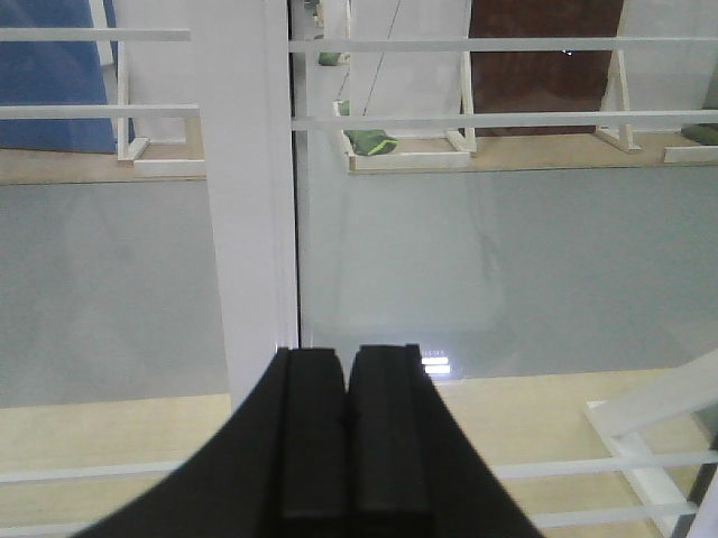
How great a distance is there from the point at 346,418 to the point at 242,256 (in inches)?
17.82

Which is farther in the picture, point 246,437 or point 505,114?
point 505,114

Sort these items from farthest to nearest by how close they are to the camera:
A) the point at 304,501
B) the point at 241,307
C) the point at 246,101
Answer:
the point at 241,307
the point at 246,101
the point at 304,501

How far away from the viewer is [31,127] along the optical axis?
490 millimetres

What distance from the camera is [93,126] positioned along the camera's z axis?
490mm

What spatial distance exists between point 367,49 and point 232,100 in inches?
4.75

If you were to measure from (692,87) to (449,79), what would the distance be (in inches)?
9.01

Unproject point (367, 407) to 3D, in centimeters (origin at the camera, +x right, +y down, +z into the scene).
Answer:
(0.3, 2.6, 9.0)

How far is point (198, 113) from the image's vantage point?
0.48 metres

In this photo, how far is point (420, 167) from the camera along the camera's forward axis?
20.74 inches

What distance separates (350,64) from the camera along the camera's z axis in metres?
0.47

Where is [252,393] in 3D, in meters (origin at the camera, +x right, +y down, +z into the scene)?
(-0.017, 0.026, 0.098)

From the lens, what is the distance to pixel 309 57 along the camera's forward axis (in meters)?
0.46

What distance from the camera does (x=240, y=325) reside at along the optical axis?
1.869ft

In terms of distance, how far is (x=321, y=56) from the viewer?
1.529 feet

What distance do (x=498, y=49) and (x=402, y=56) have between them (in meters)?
0.08

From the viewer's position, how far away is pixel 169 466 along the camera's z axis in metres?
0.73

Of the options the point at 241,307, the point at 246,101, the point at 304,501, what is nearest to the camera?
the point at 304,501

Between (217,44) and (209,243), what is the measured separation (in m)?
0.19

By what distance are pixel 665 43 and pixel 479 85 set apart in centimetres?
16.3

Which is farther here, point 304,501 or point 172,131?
point 172,131

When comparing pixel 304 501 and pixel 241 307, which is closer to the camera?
pixel 304 501

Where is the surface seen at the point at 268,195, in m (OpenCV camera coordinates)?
(-0.071, -0.045, 0.503)
